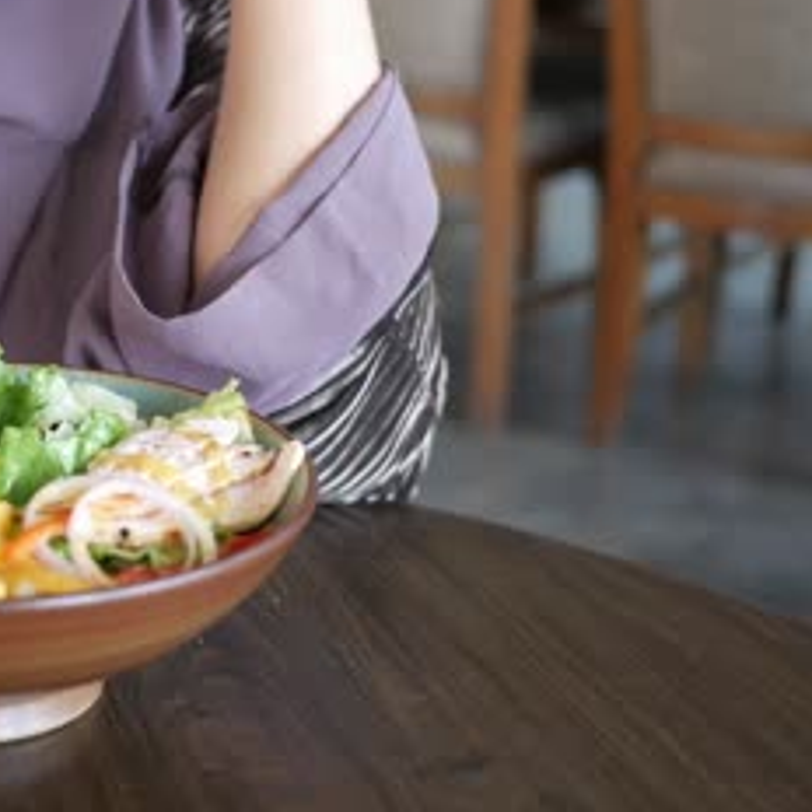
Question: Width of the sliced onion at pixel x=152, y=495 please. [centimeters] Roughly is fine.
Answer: It's about 4 centimeters across.

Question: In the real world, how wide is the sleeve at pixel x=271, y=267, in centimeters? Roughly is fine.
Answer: Around 14 centimeters across.

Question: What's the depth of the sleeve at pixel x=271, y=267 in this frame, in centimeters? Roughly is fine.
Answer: Maybe 105 centimeters.

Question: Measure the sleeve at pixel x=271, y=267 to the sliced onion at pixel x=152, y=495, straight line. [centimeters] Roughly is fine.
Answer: Looks like 21 centimeters.

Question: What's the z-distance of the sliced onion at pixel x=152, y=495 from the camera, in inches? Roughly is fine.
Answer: Looks like 33 inches.

